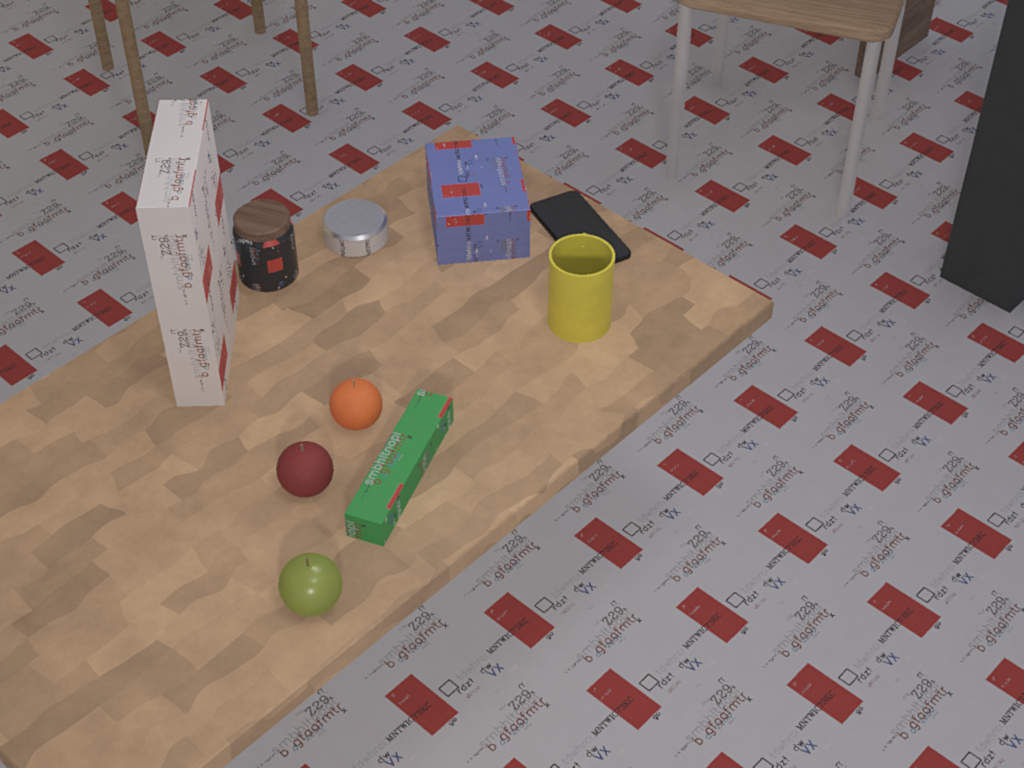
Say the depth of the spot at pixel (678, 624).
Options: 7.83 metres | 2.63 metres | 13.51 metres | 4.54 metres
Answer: 2.63 metres
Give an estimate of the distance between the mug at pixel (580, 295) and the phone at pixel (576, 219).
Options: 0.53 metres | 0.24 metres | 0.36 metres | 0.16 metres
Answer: 0.24 metres
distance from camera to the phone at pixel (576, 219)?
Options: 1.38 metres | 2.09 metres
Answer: 2.09 metres
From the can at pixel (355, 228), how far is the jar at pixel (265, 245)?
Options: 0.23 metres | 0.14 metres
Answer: 0.14 metres
